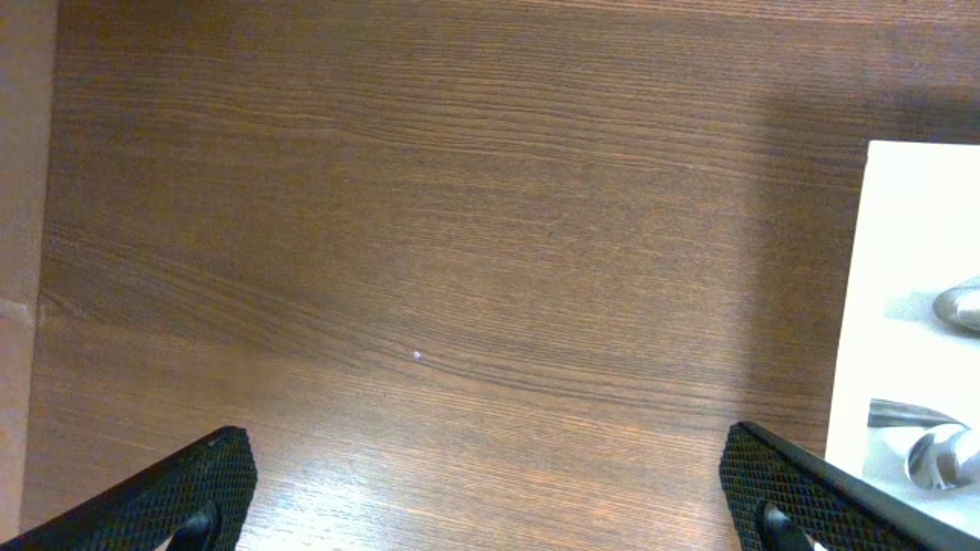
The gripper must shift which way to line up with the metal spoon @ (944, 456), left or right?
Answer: right
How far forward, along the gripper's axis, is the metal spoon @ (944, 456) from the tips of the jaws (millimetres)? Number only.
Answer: 153
